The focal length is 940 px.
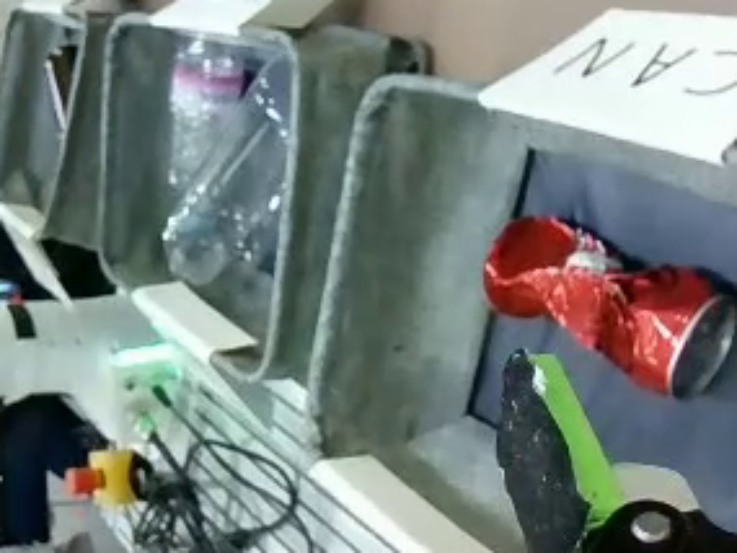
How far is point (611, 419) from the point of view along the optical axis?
45.5cm

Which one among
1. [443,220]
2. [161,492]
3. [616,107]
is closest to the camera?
[616,107]

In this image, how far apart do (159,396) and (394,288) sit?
0.669 metres

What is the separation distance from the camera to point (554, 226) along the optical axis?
450 millimetres

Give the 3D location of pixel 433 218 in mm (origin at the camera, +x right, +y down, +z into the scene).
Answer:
(34, -30, 489)

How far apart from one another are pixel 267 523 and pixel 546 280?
23.70 inches

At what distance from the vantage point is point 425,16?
0.562 metres

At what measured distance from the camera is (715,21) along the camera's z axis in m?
0.368

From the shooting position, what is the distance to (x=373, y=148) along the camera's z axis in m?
0.457

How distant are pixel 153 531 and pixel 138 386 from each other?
0.194 m

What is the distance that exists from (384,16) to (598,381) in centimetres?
27.6

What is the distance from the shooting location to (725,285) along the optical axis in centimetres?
40.2

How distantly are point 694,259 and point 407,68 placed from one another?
0.720ft

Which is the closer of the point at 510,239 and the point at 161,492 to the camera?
the point at 510,239

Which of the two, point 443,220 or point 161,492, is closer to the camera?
point 443,220

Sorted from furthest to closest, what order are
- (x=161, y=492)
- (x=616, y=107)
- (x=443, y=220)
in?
(x=161, y=492), (x=443, y=220), (x=616, y=107)

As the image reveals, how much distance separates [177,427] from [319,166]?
647 mm

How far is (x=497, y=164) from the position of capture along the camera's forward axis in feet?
1.567

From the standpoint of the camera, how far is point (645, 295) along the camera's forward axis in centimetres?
40.2

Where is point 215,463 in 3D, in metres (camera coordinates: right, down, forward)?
(-0.164, 0.210, 1.025)

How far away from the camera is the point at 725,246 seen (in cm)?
40.1

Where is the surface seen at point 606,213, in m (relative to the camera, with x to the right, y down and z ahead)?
(0.116, -0.029, 0.450)
